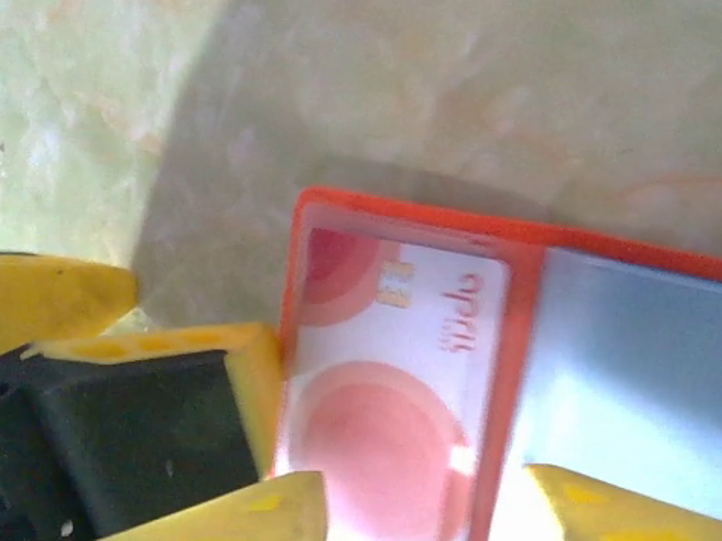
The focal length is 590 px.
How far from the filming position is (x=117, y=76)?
0.232 meters

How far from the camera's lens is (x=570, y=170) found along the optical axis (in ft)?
0.436

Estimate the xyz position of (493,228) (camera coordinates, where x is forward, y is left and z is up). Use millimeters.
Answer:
(139, -32, 10)

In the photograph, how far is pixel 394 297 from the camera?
149 mm

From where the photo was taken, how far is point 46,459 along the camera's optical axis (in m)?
0.116

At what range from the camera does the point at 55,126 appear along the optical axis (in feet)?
0.855

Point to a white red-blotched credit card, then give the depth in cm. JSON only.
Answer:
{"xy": [379, 417], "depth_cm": 15.5}

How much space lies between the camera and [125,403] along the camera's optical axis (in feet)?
0.394

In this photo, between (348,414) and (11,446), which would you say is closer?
(11,446)

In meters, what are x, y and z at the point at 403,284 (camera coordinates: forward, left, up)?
(0.147, -0.011, -0.004)

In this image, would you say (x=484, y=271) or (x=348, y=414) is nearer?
(x=484, y=271)

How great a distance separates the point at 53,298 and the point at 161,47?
0.318ft

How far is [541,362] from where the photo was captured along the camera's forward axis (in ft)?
0.433

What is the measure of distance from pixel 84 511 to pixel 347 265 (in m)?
0.079

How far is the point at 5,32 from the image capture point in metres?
0.279

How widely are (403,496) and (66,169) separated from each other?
19.9 centimetres

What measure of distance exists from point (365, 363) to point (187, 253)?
0.093m

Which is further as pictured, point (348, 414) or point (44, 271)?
point (44, 271)
